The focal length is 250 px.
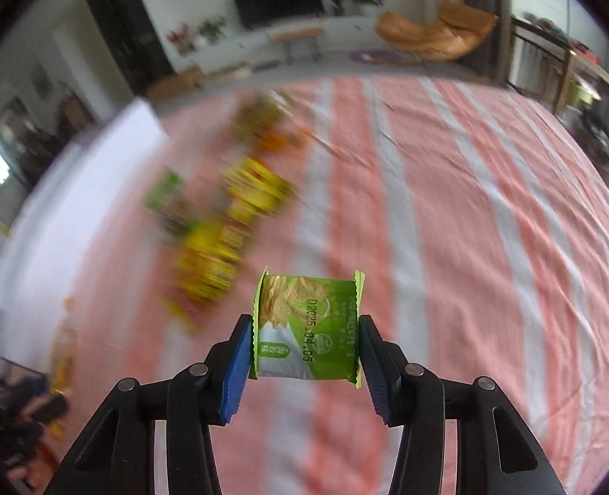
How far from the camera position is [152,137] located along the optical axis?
38.7cm

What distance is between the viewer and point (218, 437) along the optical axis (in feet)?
0.46

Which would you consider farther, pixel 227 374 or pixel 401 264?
pixel 401 264

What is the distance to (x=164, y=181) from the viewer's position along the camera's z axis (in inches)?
11.24

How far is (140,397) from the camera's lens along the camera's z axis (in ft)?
0.20

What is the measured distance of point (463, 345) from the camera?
0.479 feet

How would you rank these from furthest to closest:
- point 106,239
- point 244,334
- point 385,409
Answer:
point 106,239 → point 244,334 → point 385,409

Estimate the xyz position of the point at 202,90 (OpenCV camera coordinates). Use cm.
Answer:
(-102.4, -159.4, 206.3)

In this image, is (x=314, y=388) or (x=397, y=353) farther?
(x=314, y=388)

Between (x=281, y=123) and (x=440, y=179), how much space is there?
0.20 m

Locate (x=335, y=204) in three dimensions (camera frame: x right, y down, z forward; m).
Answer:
(0.029, -0.040, 0.236)

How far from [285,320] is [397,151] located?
0.785ft

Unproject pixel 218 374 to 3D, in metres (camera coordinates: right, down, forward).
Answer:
(-0.028, 0.041, 0.072)

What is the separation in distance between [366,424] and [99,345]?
0.28 metres

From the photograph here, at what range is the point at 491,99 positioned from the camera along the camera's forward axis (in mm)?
317

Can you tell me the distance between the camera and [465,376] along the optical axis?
0.13 m

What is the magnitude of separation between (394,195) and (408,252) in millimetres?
64

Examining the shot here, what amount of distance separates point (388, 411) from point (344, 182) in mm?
220

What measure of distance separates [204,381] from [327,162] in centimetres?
25.0

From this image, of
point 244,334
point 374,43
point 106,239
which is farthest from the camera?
point 374,43

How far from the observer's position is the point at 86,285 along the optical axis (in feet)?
0.83

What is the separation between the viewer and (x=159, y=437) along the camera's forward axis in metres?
0.14
